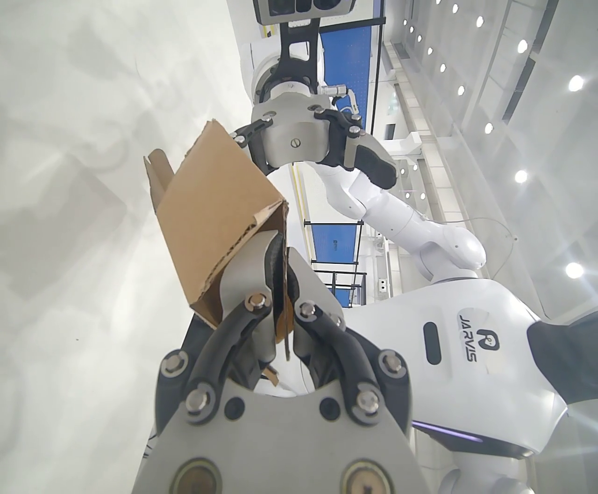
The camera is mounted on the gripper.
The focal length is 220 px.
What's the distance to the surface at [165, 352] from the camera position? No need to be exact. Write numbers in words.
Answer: Thirty-two centimetres.
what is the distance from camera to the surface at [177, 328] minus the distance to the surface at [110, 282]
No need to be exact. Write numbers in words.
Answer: Eleven centimetres.
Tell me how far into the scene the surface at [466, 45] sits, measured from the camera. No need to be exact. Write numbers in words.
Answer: Three hundred eighty-three centimetres.
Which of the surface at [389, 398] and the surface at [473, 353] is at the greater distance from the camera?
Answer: The surface at [473, 353].
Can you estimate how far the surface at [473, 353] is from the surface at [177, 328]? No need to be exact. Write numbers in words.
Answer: Forty-five centimetres.
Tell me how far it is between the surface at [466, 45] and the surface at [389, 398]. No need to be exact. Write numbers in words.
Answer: Six hundred forty-seven centimetres.
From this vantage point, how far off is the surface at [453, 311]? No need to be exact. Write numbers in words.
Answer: Thirty-seven centimetres.
